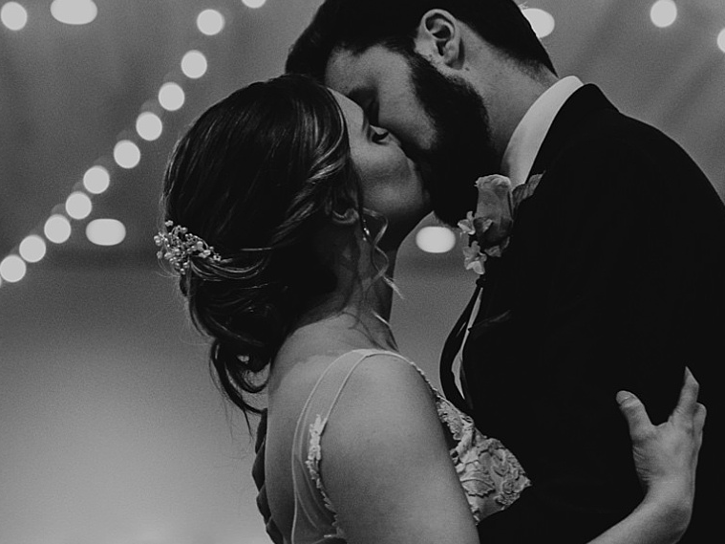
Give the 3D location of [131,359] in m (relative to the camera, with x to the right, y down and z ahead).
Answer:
(-1.33, 0.50, 11.95)

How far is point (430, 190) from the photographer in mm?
1719

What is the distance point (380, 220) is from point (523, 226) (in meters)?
0.17

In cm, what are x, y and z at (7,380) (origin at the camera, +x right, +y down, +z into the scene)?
(-202, 61, 1186)

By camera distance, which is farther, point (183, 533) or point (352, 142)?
point (183, 533)

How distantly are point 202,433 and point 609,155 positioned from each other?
33.6 ft

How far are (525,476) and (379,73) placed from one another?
38 centimetres

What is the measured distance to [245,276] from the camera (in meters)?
1.68

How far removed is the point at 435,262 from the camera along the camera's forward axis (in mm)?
11642

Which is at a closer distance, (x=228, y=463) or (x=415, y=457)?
(x=415, y=457)

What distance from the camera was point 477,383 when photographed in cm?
158

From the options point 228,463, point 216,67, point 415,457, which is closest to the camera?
point 415,457

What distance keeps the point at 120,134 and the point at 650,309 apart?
783 centimetres

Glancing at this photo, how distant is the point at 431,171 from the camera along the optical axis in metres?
1.71

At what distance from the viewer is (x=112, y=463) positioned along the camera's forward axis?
1184cm

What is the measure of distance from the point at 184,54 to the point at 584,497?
21.5 feet

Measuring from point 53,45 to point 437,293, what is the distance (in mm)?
4356

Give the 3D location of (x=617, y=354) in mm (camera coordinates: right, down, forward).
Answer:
(185, 60, 1494)

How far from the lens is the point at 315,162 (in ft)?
5.43

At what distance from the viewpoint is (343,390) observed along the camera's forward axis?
1.55 metres

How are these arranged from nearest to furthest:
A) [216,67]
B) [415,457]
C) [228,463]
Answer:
[415,457] < [216,67] < [228,463]

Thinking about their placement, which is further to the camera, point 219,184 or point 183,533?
point 183,533

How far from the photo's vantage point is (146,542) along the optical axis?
11.8 m
